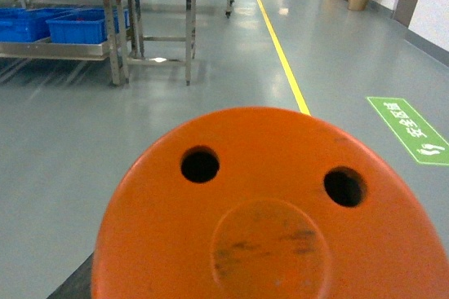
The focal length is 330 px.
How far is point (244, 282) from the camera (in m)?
0.06
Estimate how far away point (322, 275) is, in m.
0.06
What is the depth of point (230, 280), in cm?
6.4
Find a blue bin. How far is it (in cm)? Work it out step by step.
Position in the image: (79, 24)
Endpoints: (49, 26), (104, 26)
Size in pixels = 104 - 49 = 55 px
True size ≈ 35.8 cm
Depth = focal length × true size / size in pixels = 330 × 35.8 / 55 = 214.8 cm
